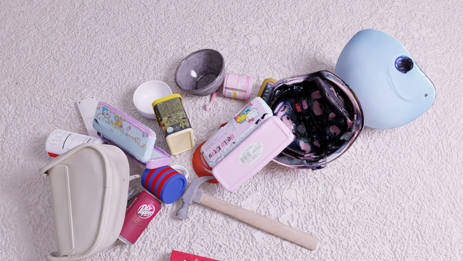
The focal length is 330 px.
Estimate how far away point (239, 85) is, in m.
0.885
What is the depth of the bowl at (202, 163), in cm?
83.8
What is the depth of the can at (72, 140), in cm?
82.0
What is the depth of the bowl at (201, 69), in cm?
91.4
